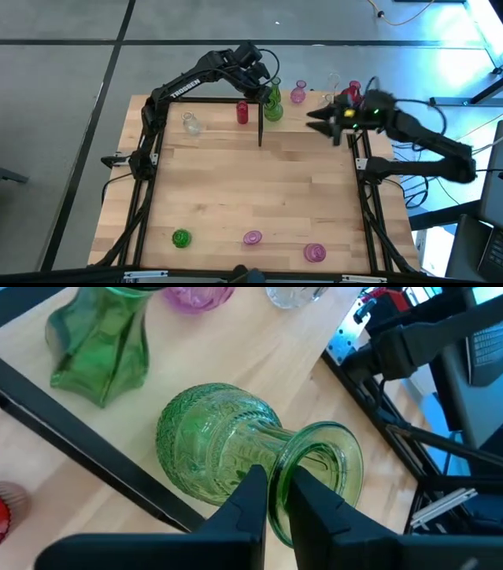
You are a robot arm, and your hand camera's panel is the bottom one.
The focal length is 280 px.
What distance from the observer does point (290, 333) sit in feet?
0.996

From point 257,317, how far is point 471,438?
2.547 feet

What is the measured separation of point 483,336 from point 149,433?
38.43 inches

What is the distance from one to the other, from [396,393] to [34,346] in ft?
2.323

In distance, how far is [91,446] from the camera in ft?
0.507

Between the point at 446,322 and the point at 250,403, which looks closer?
the point at 250,403

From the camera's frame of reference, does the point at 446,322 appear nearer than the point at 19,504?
No

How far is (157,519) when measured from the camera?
1.103 feet

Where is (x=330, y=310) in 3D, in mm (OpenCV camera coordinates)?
(100, -149, 350)

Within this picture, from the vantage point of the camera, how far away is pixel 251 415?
0.133 m

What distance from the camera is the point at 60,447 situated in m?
0.294

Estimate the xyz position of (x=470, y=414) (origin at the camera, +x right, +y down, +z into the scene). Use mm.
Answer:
(601, -40, 762)

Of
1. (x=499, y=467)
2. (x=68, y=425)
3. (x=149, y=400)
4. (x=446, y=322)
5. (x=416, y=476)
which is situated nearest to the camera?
(x=68, y=425)

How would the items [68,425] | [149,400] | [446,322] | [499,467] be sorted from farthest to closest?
[499,467]
[446,322]
[149,400]
[68,425]

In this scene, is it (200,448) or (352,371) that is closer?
(200,448)

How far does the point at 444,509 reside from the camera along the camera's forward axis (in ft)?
2.068

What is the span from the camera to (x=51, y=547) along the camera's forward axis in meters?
0.035

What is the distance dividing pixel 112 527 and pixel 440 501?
2.212ft

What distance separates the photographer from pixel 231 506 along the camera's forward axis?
0.071 metres

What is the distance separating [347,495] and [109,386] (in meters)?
0.154

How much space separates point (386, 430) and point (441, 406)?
309mm

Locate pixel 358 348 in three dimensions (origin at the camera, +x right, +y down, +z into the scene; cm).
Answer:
(22.9, -17.2, 59.9)

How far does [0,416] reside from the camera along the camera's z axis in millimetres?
270
